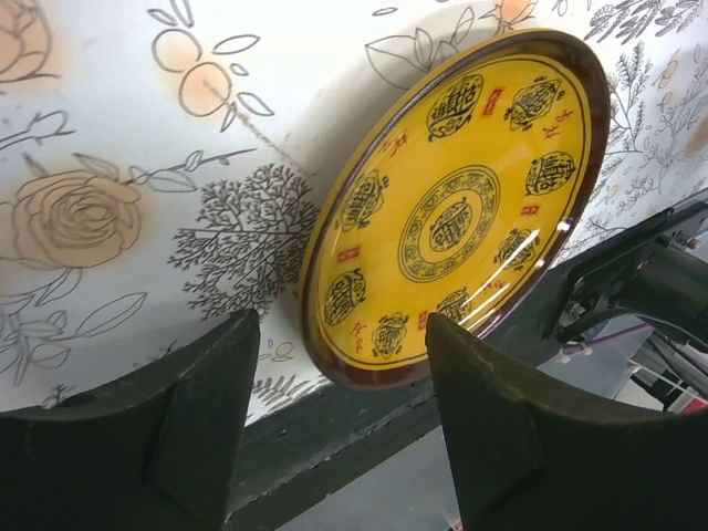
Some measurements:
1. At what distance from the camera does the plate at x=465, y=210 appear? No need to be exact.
18 cm, roughly.
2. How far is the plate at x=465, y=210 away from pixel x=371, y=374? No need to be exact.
Around 8 cm.
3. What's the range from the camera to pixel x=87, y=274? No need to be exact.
Roughly 11 cm from the viewpoint.
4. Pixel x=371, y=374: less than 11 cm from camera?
nope
